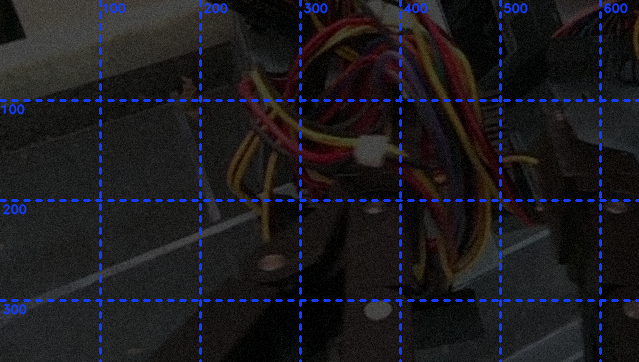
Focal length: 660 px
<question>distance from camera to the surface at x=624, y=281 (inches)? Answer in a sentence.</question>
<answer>The z-distance from the camera to the surface at x=624, y=281 is 4 in.</answer>
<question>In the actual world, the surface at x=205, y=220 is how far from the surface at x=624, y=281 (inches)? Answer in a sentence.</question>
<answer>As the crow flies, the surface at x=205, y=220 to the surface at x=624, y=281 is 13 in.</answer>
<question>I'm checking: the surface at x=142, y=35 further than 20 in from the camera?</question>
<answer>no</answer>
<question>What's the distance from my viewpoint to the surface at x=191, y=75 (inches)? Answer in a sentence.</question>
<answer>Looking through the camera, the surface at x=191, y=75 is about 16 in away.</answer>
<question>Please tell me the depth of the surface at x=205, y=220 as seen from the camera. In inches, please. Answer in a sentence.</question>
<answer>The surface at x=205, y=220 appears at a camera distance of 16 in.</answer>
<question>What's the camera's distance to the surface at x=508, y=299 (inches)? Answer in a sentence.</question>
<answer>Relative to the camera, the surface at x=508, y=299 sits at a depth of 17 in.</answer>
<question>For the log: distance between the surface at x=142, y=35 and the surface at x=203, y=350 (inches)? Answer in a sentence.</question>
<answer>The surface at x=142, y=35 and the surface at x=203, y=350 are 11 in apart.</answer>
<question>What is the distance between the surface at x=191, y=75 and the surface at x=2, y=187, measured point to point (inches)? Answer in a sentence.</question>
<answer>The direct distance between the surface at x=191, y=75 and the surface at x=2, y=187 works out to 5 in.</answer>
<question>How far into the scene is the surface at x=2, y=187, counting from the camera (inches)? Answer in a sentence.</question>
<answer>In this image, the depth of the surface at x=2, y=187 is roughly 16 in.</answer>
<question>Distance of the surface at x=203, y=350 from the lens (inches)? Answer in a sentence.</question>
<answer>The surface at x=203, y=350 lies at roughly 4 in from the camera.</answer>
